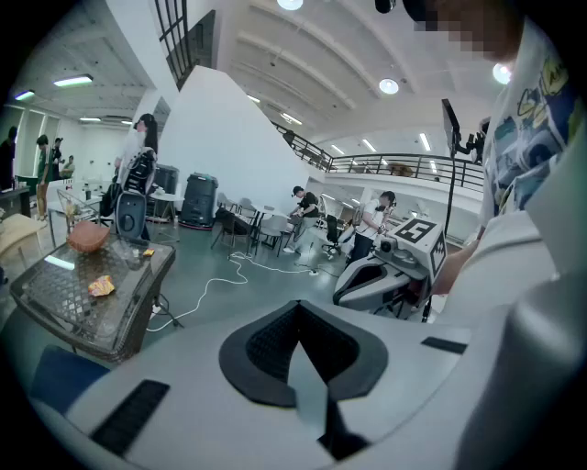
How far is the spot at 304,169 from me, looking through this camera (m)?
4.004
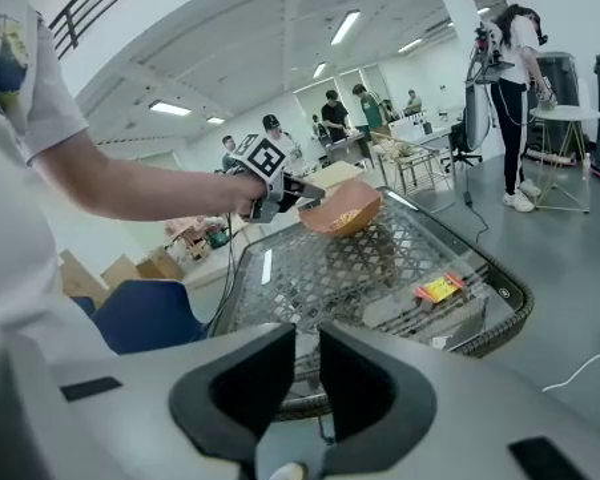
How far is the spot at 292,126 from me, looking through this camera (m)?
5.131
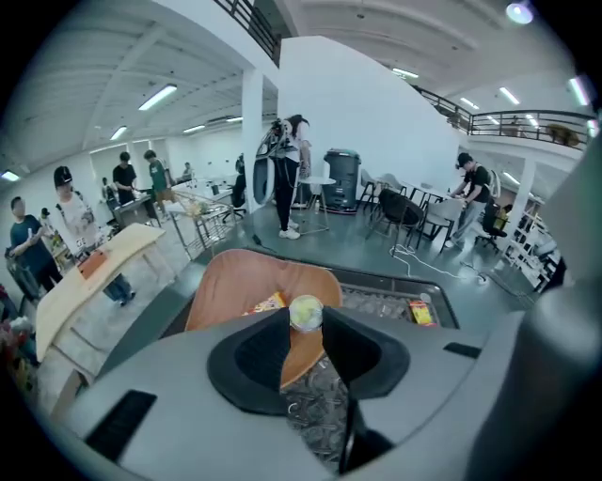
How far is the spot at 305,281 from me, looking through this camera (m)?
0.255
